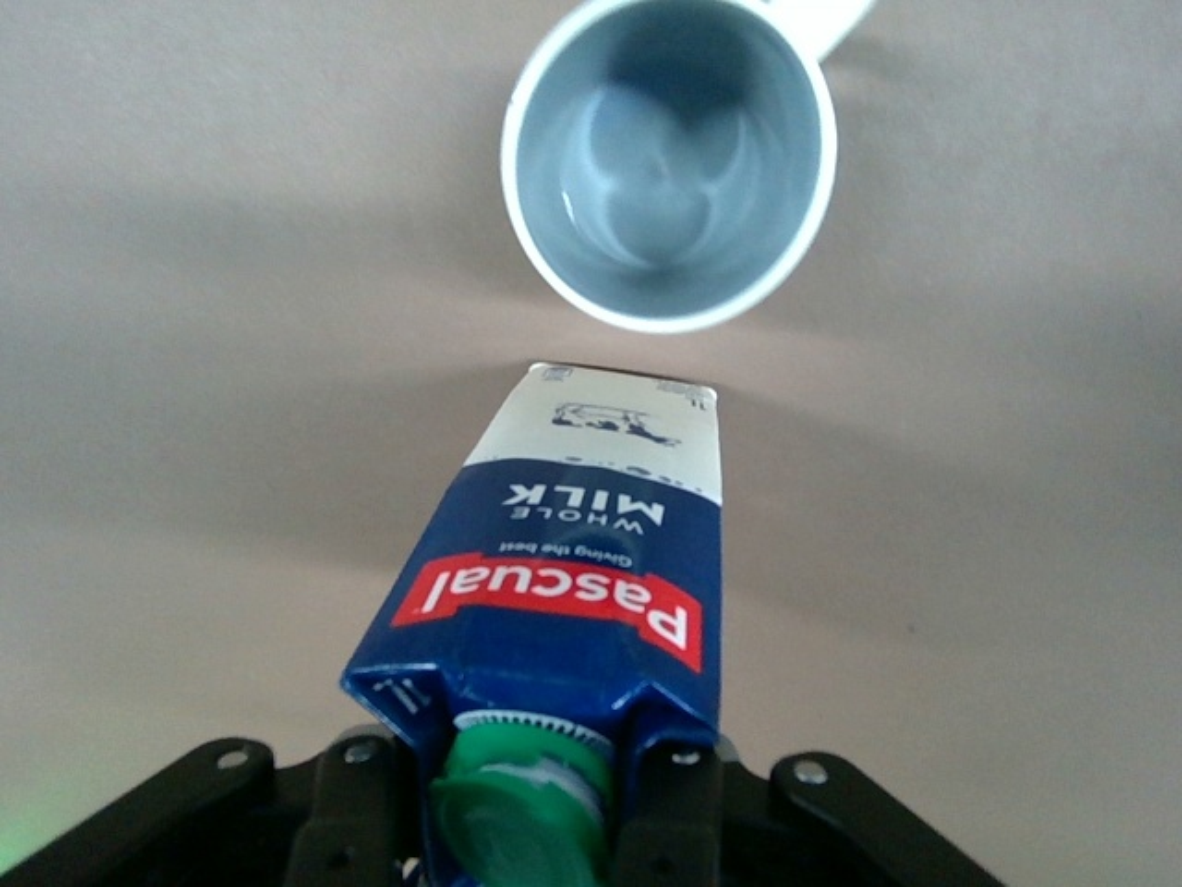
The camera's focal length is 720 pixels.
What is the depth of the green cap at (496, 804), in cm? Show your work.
Actual span ≈ 2.7 cm
Edge pixels: (431, 804), (608, 804)
Span in the image = 608 - 431 = 177 px
Distance = focal length · actual span / span in the image = 720 · 2.7 / 177 = 11.0 cm
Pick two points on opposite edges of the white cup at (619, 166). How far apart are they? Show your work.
Actual span ≈ 8.2 cm
Edge pixels: (501, 166), (833, 166)
Span in the image = 833 - 501 = 332 px
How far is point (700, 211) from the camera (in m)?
0.264
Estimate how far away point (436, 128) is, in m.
0.264
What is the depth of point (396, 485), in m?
0.318
